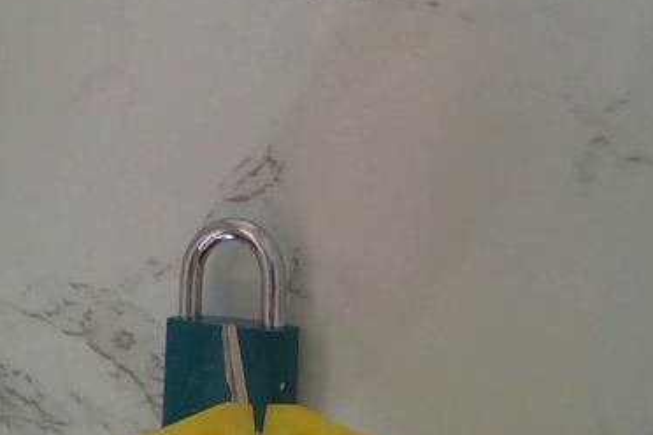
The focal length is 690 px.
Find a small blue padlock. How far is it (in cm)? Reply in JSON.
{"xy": [222, 356], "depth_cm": 11.4}
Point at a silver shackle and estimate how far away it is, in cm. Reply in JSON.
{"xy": [222, 232], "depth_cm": 12.4}
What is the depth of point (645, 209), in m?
0.094
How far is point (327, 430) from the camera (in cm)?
8.2
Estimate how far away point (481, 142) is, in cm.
10.6
